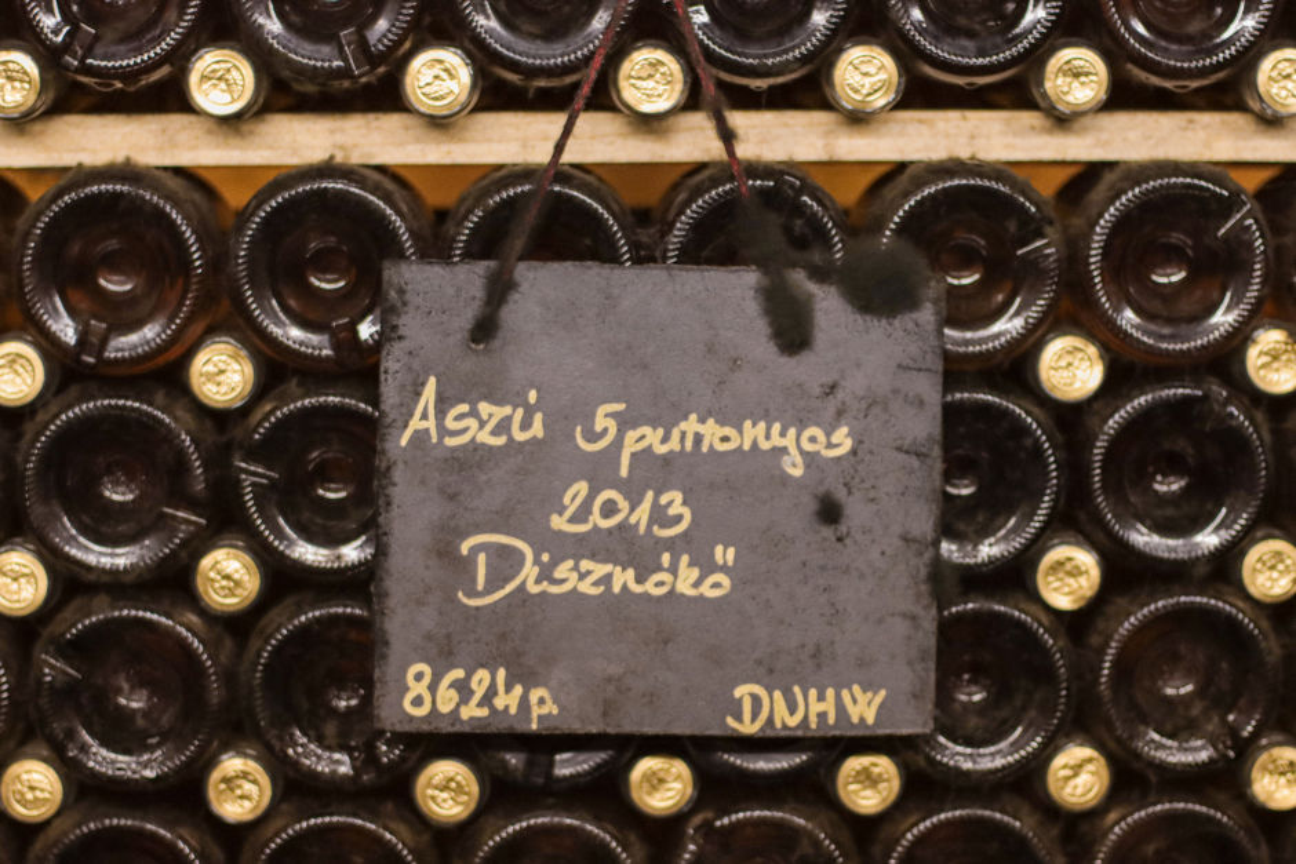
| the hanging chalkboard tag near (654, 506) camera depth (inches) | 20.3 |
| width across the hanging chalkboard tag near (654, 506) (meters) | 0.178 |
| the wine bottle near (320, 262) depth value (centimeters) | 57.3 |
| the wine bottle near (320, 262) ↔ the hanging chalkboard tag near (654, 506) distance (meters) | 0.155 |
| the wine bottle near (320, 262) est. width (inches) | 2.8 |
